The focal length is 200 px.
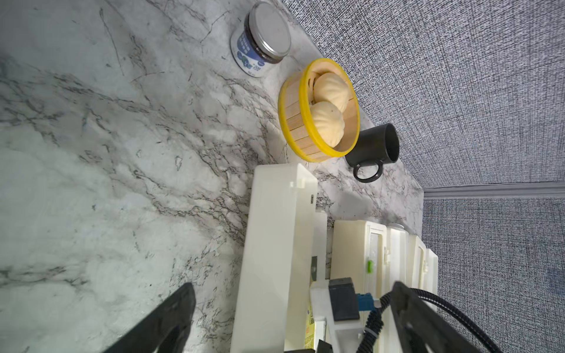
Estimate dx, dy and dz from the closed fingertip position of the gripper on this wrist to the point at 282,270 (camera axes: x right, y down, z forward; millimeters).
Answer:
(-7, 39, 113)

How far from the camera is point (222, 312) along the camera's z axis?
10.05 inches

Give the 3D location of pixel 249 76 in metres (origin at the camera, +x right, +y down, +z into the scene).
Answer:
(-0.060, -0.151, 0.307)

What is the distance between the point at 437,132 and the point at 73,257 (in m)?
0.783

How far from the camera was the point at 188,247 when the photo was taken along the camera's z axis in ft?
0.769

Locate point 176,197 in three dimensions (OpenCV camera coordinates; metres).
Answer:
(-0.131, 0.020, 0.229)

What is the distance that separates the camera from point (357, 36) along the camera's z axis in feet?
1.375

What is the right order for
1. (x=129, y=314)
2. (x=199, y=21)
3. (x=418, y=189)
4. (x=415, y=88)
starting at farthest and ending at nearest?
1. (x=418, y=189)
2. (x=415, y=88)
3. (x=199, y=21)
4. (x=129, y=314)

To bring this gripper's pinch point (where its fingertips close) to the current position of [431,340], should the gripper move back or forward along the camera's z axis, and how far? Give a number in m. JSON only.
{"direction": "back", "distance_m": 0.025}

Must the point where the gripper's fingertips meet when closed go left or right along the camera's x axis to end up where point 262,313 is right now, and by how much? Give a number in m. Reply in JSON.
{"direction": "left", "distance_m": 0.028}

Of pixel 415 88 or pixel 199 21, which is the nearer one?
pixel 199 21

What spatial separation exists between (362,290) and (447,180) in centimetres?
69.7

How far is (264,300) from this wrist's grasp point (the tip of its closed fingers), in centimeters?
13.6

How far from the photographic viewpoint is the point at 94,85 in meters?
0.189

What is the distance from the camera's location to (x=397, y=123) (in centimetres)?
59.4

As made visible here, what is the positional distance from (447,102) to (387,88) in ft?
0.494

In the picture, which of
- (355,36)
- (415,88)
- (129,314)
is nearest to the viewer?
(129,314)

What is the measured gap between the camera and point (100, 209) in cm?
18.7

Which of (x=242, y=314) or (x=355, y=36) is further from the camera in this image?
(x=355, y=36)

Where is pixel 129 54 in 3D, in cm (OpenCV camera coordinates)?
(-16.9, -12.4, 20.8)

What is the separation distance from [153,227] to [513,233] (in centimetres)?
101.3

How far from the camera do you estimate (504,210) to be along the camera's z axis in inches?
27.39

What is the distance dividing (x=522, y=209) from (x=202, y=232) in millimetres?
992

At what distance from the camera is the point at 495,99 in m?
0.460

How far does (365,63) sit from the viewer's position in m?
0.465

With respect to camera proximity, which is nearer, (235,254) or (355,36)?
(235,254)

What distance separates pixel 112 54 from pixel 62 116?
0.243 feet
